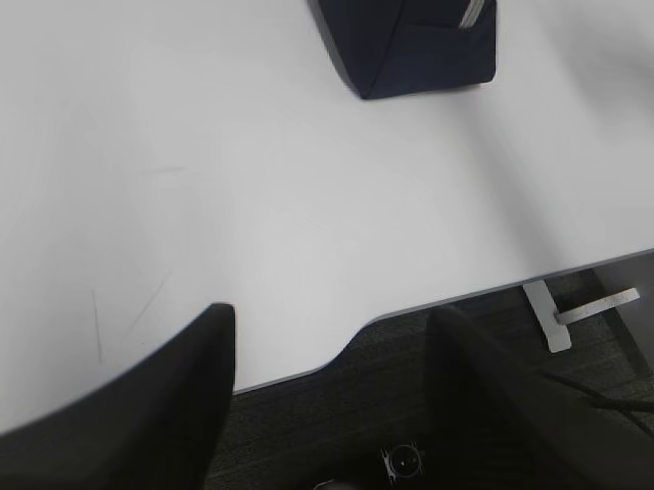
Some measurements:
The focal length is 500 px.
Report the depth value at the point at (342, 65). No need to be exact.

0.48 m.

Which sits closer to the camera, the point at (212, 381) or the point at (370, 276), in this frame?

The point at (212, 381).

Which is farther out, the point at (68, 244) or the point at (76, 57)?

The point at (76, 57).

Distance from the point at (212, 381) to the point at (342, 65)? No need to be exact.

0.43 m.

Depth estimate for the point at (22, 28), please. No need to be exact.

0.44 m.

